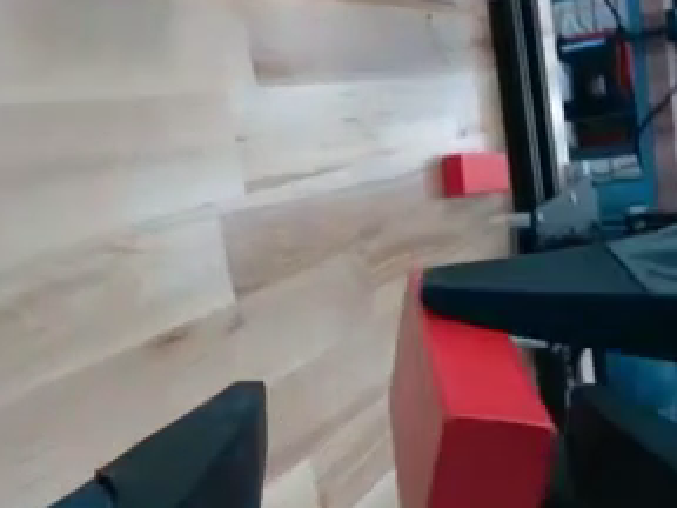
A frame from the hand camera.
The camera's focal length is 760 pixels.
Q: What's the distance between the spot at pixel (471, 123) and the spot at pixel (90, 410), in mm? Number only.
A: 391
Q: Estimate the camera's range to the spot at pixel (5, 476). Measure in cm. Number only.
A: 23.5
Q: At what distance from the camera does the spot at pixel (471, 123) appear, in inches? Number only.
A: 22.5
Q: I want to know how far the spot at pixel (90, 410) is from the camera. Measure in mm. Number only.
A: 263
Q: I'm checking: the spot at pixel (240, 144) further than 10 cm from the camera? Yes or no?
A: yes
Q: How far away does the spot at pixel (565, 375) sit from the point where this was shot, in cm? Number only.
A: 59.4
